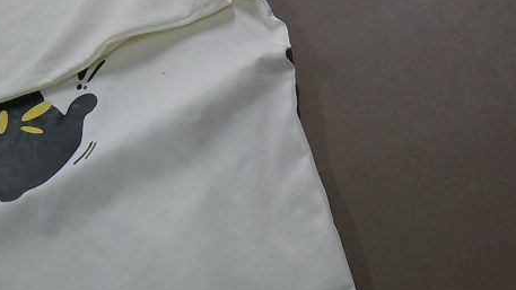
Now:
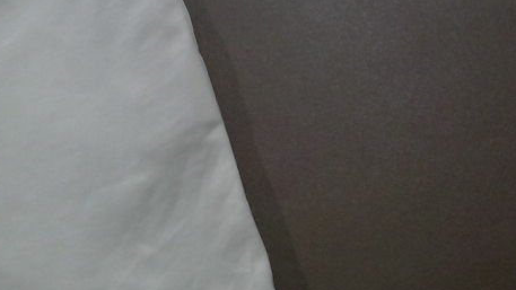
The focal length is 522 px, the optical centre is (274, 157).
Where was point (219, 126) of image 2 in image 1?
[352, 289]
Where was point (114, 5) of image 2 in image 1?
[271, 180]
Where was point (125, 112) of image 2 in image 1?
[285, 269]
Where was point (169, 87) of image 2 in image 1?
[315, 253]
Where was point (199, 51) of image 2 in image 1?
[334, 224]
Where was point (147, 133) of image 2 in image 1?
[301, 287]
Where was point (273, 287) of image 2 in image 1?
out of view
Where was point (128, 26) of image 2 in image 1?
[282, 199]
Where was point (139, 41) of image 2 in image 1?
[291, 212]
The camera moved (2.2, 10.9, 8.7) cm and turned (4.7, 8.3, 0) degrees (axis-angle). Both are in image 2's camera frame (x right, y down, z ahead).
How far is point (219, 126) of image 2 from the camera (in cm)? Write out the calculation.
Match in image 1: (352, 289)
Lens distortion: small
With the camera's turn undone = (352, 289) rotated by (-4.7, -8.3, 0) degrees = (277, 334)
Parallax in y = 334 - 126 = 208 px
Pixels from centre = 334 - 157 = 177 px
Depth = (focal length * move down - pixels from centre * move ahead) / parallax = (522 * 10.9 - 177 * 8.7) / 208 = (5689.8 - 1539.9) / 208 = 4149.9 / 208 = 20.0 cm
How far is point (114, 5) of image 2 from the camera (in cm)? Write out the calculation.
Match in image 1: (271, 180)
Lens distortion: small
With the camera's turn undone = (271, 180) rotated by (-4.7, -8.3, 0) degrees = (194, 224)
Parallax in y = 224 - 5 = 219 px
Pixels from centre = 224 - 157 = 67 px
Depth = (focal length * move down - pixels from centre * move ahead) / parallax = (522 * 10.9 - 67 * 8.7) / 219 = (5689.8 - 582.9) / 219 = 5106.9 / 219 = 23.3 cm
